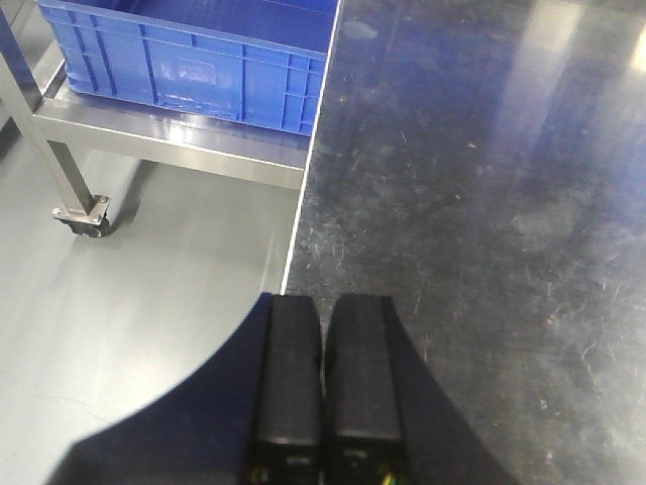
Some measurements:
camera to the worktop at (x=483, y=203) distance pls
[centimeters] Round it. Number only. 28
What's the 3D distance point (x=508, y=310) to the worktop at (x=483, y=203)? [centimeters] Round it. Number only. 6
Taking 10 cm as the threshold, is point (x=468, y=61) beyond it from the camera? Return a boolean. True
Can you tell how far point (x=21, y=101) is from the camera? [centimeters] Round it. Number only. 74
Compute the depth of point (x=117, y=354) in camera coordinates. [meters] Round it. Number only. 1.02
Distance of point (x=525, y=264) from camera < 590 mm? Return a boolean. True
